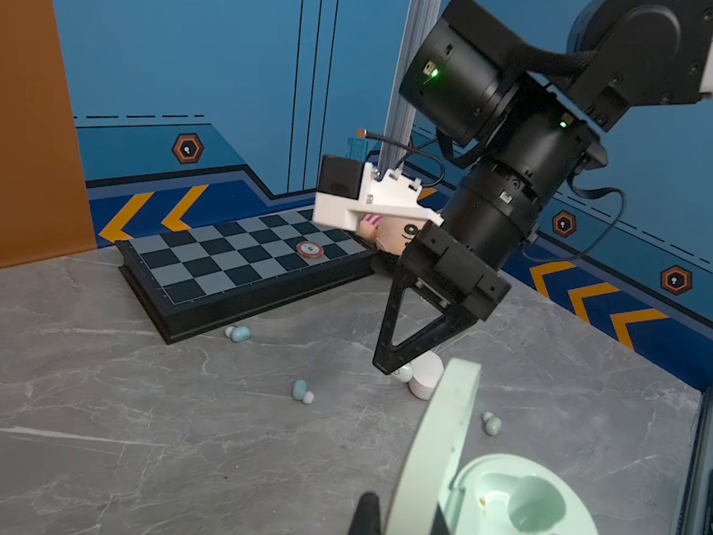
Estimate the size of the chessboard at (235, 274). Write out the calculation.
True span ≈ 31.9 cm
Opposite edges: (135, 293), (374, 250)
Span in the image = √((374 − 135)² + (293 − 250)²) = 243 px
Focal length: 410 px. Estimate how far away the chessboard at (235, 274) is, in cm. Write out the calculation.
Distance = focal length × true span ÷ span in the image = 410 × 31.9 ÷ 243 = 53.8 cm
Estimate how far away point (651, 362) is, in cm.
64.8
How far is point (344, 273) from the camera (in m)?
0.610
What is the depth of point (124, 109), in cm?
52.5
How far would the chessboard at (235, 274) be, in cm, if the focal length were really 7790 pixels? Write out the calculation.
Distance = focal length × true span ÷ span in the image = 7790 × 31.9 ÷ 243 = 1022.6 cm
